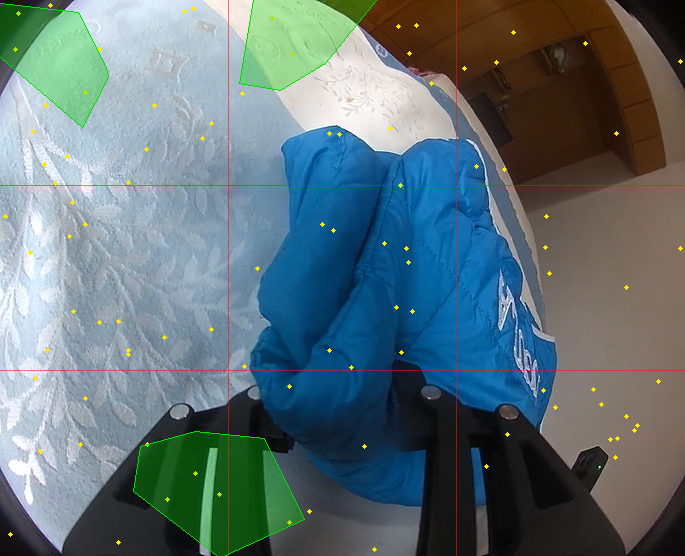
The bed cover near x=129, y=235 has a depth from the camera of 7.2 centimetres.
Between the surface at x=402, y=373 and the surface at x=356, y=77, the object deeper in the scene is the surface at x=356, y=77.
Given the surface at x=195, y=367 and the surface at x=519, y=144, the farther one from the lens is the surface at x=519, y=144.
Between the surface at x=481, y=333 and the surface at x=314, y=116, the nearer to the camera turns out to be the surface at x=481, y=333.
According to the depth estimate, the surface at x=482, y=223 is 18.2 centimetres from the camera.
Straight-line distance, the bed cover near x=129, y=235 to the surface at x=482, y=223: 21.8 centimetres.
